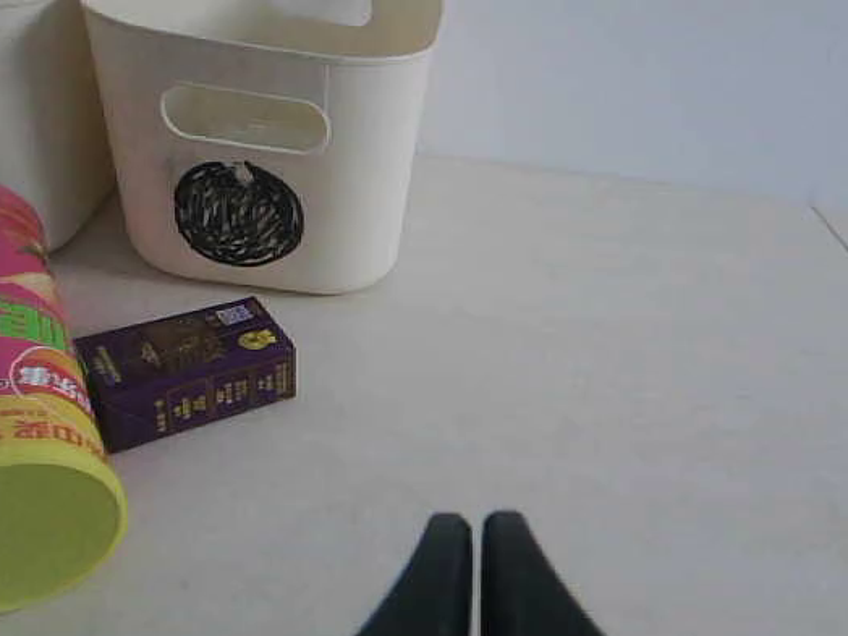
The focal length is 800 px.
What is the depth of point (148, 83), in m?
0.383
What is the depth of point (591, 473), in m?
0.387
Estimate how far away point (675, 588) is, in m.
0.339
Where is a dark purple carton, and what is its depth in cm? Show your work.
Location: (169, 376)
Edges: (176, 316), (206, 422)
Size in the image = √((206 - 176)² + (422 - 316)²) = 110 px
Real size ≈ 5.2 cm
Distance from the camera = focal length × real size / size in the image = 800 × 5.2 / 110 = 37.8 cm
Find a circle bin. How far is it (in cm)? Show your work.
Location: (261, 117)
Edges: (112, 147), (415, 147)
Size in the image = 415 - 112 = 303 px
Real size ≈ 15.7 cm
Distance from the camera = focal length × real size / size in the image = 800 × 15.7 / 303 = 41.5 cm
